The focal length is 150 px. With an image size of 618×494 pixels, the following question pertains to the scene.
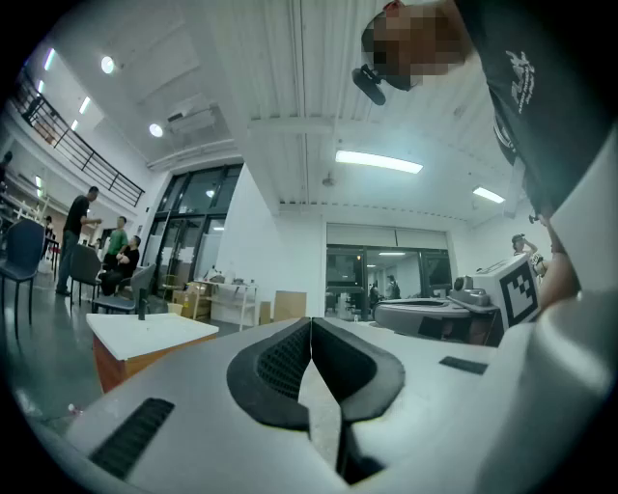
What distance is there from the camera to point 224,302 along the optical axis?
96.43 inches

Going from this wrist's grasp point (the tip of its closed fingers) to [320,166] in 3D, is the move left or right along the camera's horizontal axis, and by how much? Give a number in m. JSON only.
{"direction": "right", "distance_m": 0.168}

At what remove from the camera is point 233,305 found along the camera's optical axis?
2.491 meters

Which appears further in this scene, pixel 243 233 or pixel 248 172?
pixel 248 172

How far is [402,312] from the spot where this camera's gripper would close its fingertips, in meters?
0.092

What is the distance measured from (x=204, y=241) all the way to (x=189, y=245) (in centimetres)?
50.4

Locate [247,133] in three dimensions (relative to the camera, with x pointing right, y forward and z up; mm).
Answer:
(-704, 1364, 1277)

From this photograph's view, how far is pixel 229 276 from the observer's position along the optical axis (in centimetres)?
235.5

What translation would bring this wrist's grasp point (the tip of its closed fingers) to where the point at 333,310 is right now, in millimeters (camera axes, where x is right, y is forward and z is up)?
(496, 2682, -1295)

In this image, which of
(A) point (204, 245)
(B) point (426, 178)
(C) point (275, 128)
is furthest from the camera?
(A) point (204, 245)

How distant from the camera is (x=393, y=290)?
2903 mm

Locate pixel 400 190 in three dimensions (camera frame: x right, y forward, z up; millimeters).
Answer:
(1796, 2495, 1060)

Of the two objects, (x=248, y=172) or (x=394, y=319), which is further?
(x=248, y=172)

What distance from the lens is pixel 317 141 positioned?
168.3cm

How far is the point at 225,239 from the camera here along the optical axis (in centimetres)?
305.5

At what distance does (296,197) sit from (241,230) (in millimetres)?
1442

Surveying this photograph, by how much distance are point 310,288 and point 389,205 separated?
8.376 feet

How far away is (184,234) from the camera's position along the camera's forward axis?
349.2cm

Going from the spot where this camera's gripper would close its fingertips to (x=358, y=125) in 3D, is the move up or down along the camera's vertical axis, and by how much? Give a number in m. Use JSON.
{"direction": "up", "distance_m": 1.430}

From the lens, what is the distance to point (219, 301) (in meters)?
2.447

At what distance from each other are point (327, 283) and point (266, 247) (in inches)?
59.01

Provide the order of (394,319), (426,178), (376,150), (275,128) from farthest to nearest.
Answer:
(426,178) → (376,150) → (275,128) → (394,319)

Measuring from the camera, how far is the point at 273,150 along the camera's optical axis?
1.814 metres

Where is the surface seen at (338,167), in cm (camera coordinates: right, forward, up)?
(46.5, 210.9, 121.2)

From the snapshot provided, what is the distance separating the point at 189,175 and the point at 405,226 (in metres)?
7.066

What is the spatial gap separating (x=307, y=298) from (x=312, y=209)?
1.884 metres

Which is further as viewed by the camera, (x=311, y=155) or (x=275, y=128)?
(x=311, y=155)
